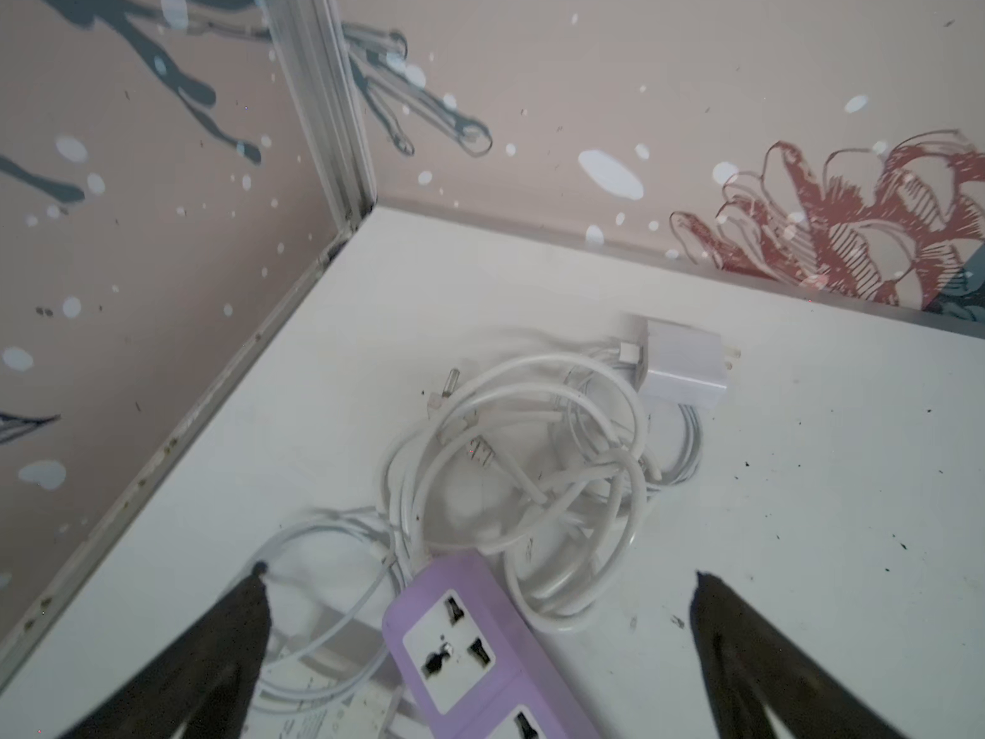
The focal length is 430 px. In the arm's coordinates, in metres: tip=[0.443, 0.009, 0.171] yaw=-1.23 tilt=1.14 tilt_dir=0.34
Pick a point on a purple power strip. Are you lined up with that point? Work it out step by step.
Purple power strip: pixel (484, 682)
Where the gripper would land if lowered straight down: (479, 651)
Error right in the image ≈ 0.002 m
Error up in the image ≈ -0.010 m
Image right, in the arm's axes = (cos(yaw), sin(yaw)) = (cos(-1.23), sin(-1.23)) = (0.334, -0.942)
Image up, in the arm's axes = (-sin(yaw), cos(yaw)) = (0.942, 0.334)
Move = error right × image right + error up × image up = 0.002 × (0.334, -0.942) + (-0.010) × (0.942, 0.334) = (-0.009, -0.005) m
Target = tip + move = (0.443, 0.009) + (-0.009, -0.005) = (0.434, 0.004) m
Length of the move = √((-0.009)² + (-0.005)²) = 0.010 m
Lined up (within 0.02 m)? 0.010 < 0.02, so yes
